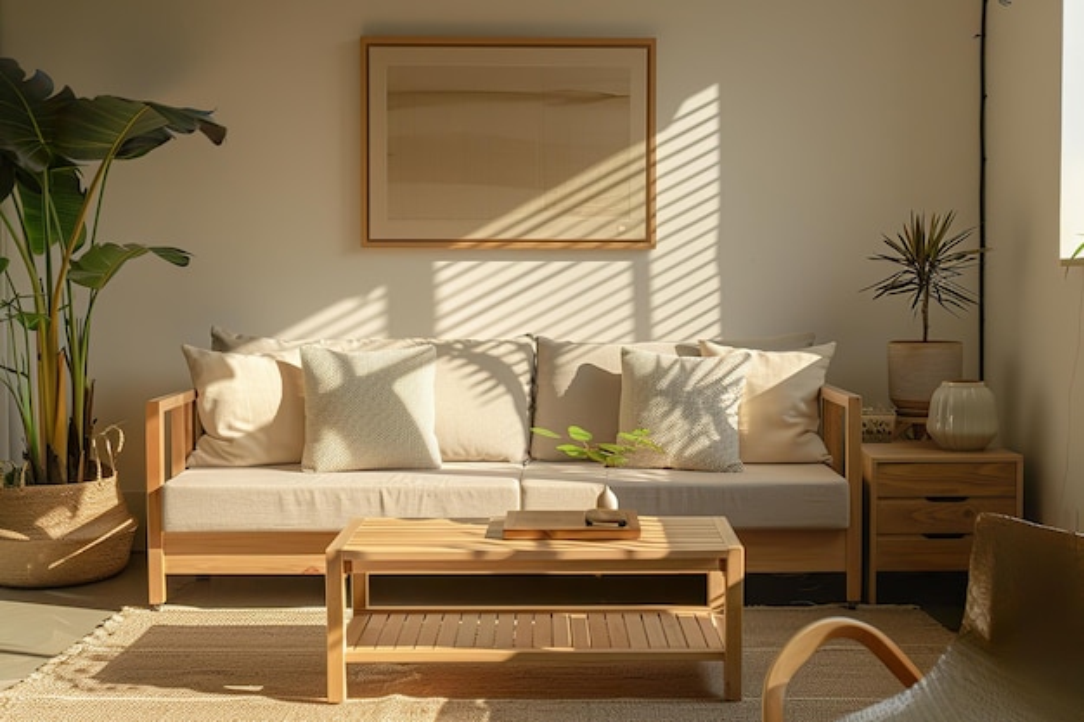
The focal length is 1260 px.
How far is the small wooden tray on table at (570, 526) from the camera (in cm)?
332.1
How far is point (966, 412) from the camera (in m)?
4.328
